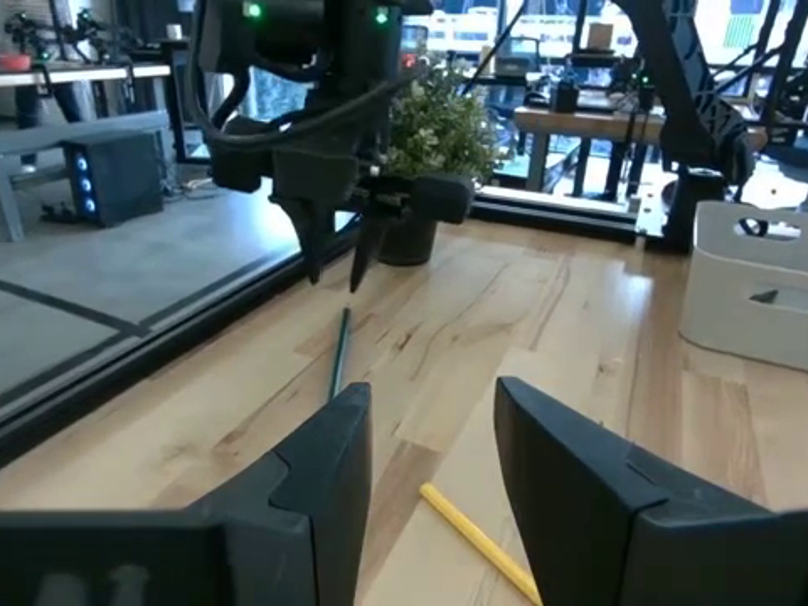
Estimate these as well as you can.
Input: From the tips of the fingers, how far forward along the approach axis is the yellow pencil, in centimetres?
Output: Roughly 12.8 centimetres.
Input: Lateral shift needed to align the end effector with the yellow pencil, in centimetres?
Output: Right: 3.7 centimetres.
